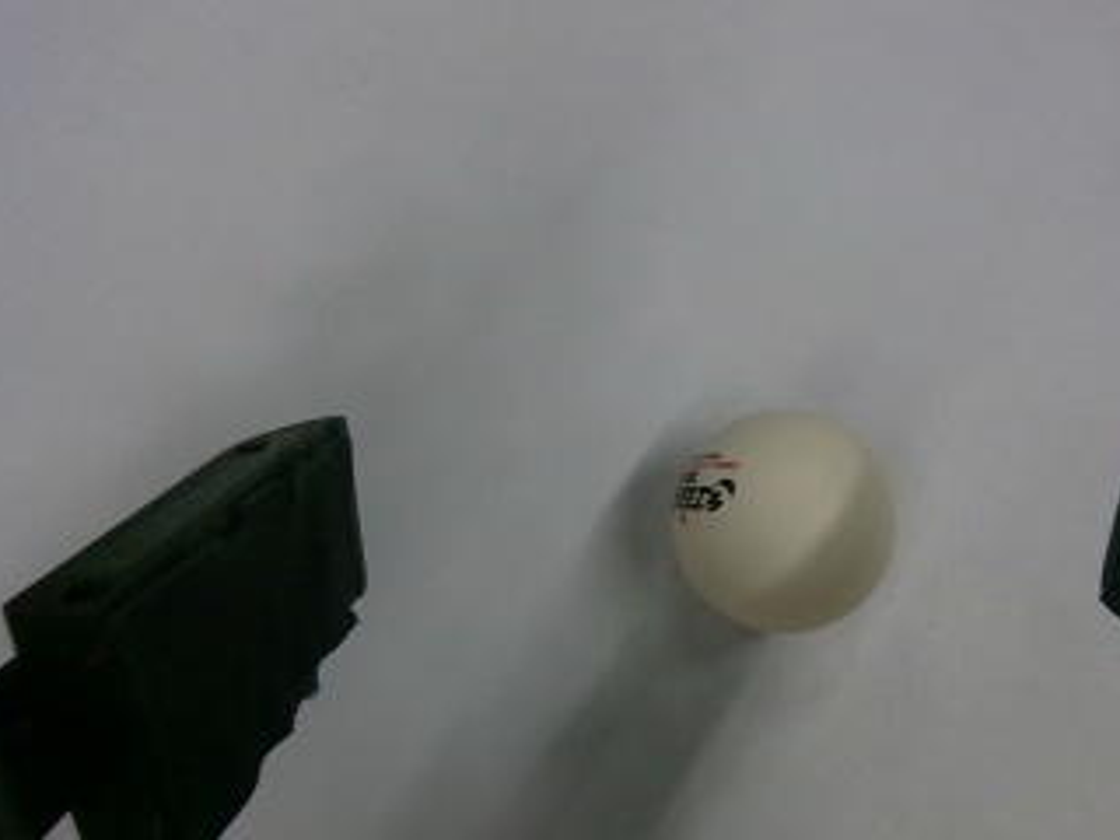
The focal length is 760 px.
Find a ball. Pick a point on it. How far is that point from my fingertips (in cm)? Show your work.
Where the fingertips would meet: at (726, 470), depth ≈ 11.4 cm
Ball: at (782, 523), depth ≈ 12.2 cm
Forward = object depth - fingertip depth = 12.2 - 11.4 = 0.8 cm
Right of the fingertips ≈ 1.0 cm
Down from the fingertips ≈ 0.9 cm
Total distance = √(forward² + right² + down²) = √(0.8² + 1.0² + 0.9²) = 1.6 cm
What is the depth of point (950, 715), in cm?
15.2
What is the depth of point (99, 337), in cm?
15.5
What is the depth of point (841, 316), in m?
0.175
